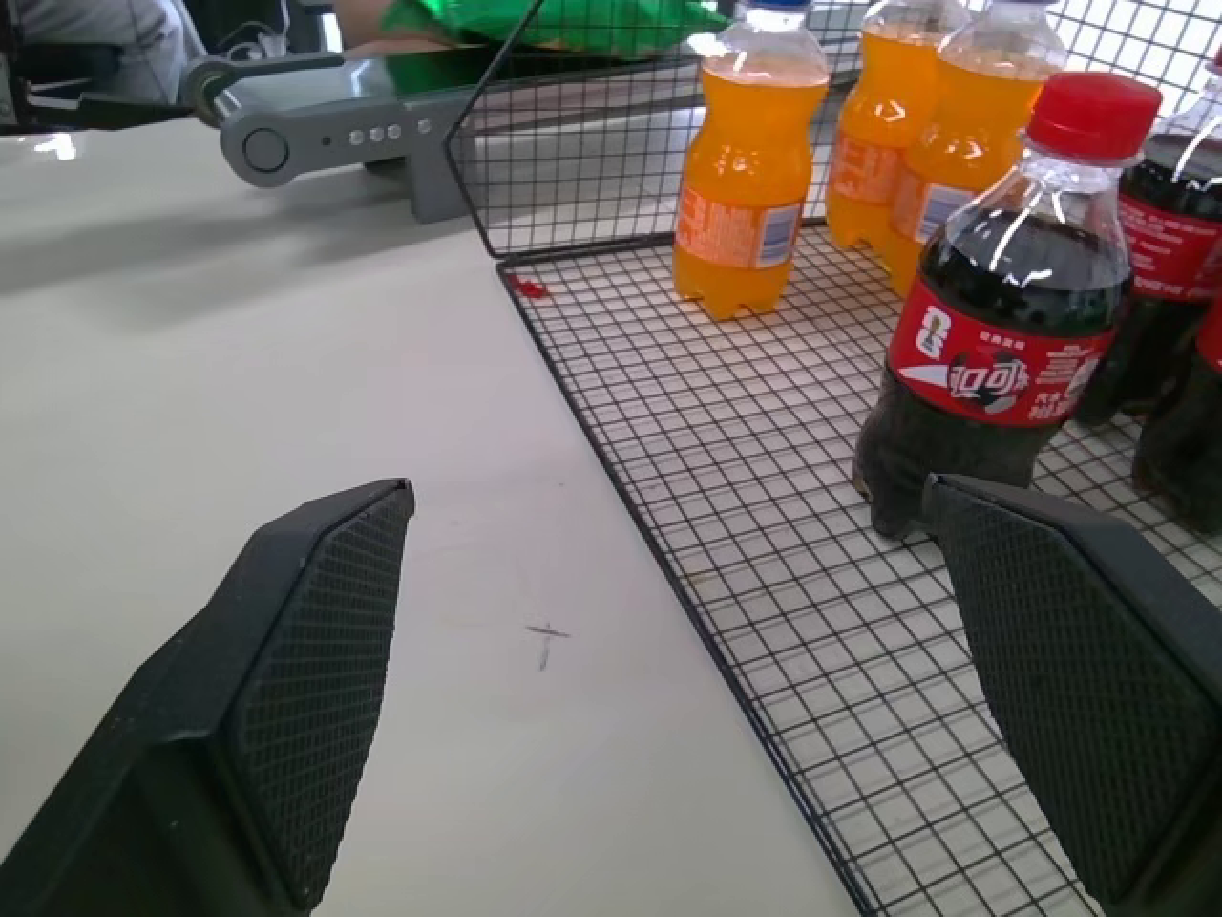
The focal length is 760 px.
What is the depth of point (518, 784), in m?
0.211
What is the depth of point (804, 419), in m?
0.343
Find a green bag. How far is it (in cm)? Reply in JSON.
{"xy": [631, 29], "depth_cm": 48.2}
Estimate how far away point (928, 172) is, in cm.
37.8
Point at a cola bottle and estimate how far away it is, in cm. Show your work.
Pixel: (1007, 319)
Edges: (919, 275), (1107, 343)
Apparent size = √((1107 − 919)² + (343 − 275)²) = 200 px
Physical size ≈ 5.8 cm
Depth = focal length × physical size ÷ apparent size = 760 × 5.8 ÷ 200 = 22.0 cm
